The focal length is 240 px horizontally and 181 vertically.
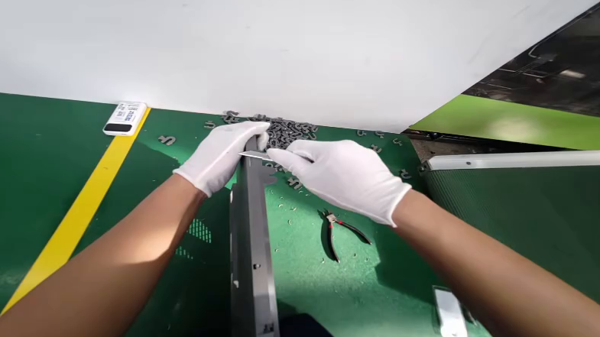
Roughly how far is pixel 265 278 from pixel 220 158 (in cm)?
15.5

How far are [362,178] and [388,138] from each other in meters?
0.746

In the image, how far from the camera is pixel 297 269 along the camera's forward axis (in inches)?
24.46

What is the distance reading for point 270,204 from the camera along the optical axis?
2.199ft

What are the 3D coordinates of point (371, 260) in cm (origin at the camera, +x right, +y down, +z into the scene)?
(17.5, 29.1, 69.4)

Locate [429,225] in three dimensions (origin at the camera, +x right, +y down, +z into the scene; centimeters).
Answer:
(10.9, 6.1, 23.0)

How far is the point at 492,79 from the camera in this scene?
1.263 m

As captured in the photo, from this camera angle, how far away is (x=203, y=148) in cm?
28.9

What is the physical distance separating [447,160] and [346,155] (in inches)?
25.59

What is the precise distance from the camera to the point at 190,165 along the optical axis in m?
0.278

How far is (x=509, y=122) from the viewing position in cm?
144.1

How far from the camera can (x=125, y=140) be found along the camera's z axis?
0.618m

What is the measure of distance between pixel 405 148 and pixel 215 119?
2.265 ft

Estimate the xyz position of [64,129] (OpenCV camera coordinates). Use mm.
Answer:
(-627, -135, 607)

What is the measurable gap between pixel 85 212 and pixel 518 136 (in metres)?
2.155

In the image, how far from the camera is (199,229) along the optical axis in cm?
59.5

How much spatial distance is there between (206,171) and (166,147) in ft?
1.523

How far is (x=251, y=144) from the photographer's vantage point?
296 millimetres
